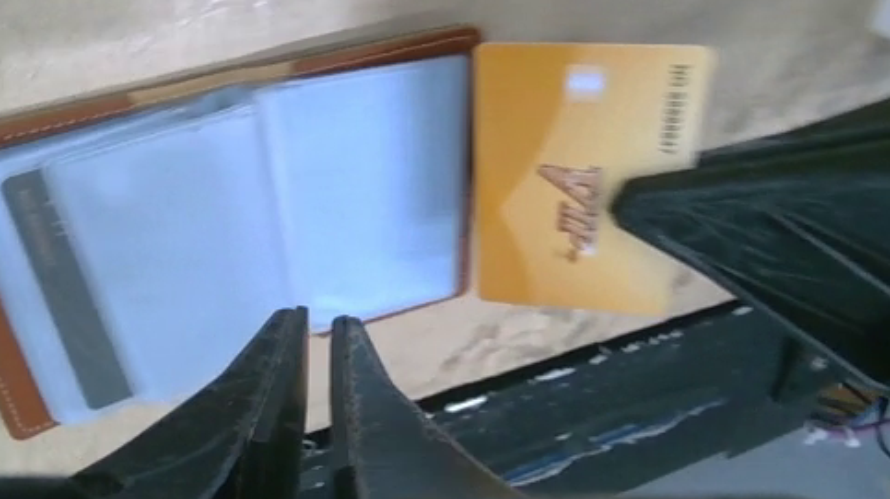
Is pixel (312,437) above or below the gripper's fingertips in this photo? Below.
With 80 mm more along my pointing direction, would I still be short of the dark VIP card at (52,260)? No.
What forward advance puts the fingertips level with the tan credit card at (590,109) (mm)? 65 mm.
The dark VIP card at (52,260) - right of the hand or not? No.
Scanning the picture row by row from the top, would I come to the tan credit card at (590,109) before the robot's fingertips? Yes.
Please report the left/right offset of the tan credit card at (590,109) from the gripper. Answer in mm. 65 mm to the right.
